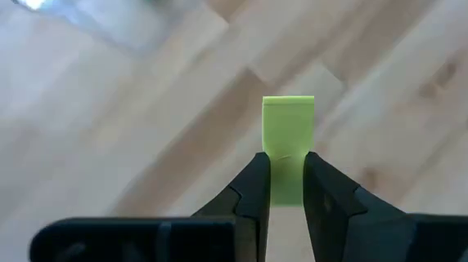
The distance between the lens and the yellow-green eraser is 10.0 centimeters.
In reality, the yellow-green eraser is 1.7 centimeters wide.
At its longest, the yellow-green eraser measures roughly 4.4 centimeters.
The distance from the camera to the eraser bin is 27.1 centimeters.
